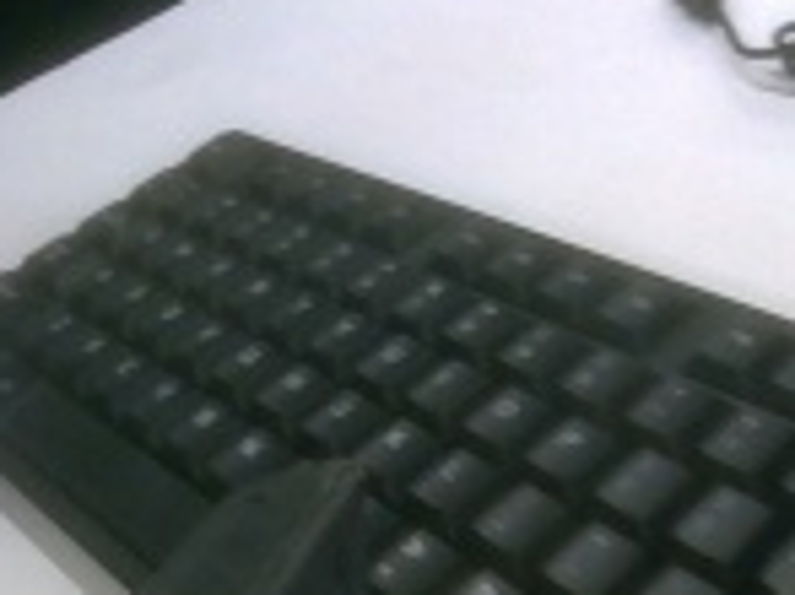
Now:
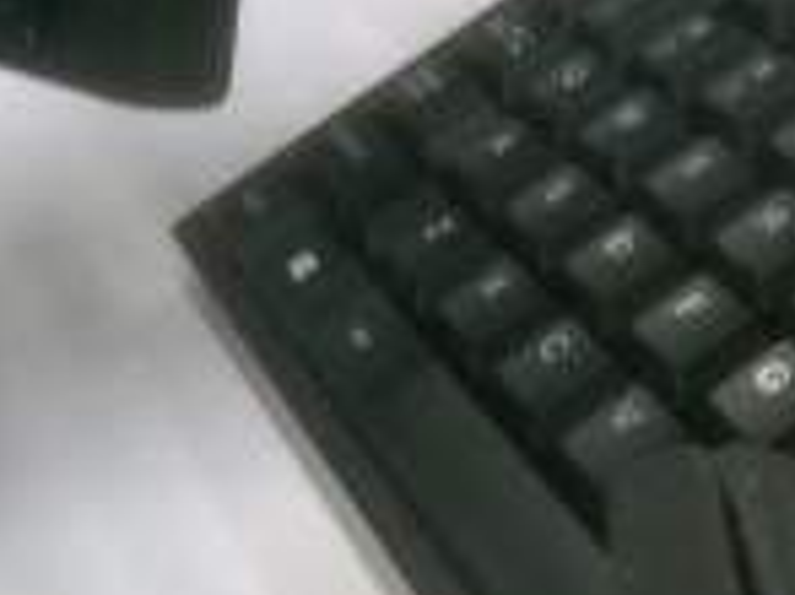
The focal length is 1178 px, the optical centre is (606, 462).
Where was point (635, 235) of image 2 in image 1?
[183, 309]
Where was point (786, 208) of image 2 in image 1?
[272, 282]
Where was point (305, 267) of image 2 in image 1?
out of view
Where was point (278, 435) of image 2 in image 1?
out of view
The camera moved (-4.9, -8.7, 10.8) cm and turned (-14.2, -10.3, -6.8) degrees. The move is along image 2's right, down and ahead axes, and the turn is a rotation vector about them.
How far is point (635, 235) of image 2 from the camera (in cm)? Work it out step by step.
In image 1: (183, 309)
Lens distortion: small
With the camera's turn undone = (183, 309) rotated by (14.2, 10.3, 6.8) degrees = (429, -29)
Shift in y = -29 - 235 = -264 px
Pixels from centre = -29 - 462 = -491 px
Depth = (focal length * move down - pixels from centre * move ahead) / shift = (1178 * (-8.7) - (-491) * 10.8) / (-264) = (-10248.6 - (-5302.8)) / (-264) = -4945.8 / (-264) = 18.7 cm
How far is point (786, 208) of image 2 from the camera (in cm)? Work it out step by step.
In image 1: (272, 282)
Lens distortion: small
With the camera's turn undone = (272, 282) rotated by (14.2, 10.3, 6.8) degrees = (518, -52)
Shift in x = 518 - 786 = -268 px
Pixels from centre = 518 - 606 = -88 px
Depth = (focal length * move right - pixels from centre * move ahead) / shift = (1178 * (-4.9) - (-88) * 10.8) / (-268) = (-5772.2 - (-950.4)) / (-268) = -4821.8 / (-268) = 18.0 cm
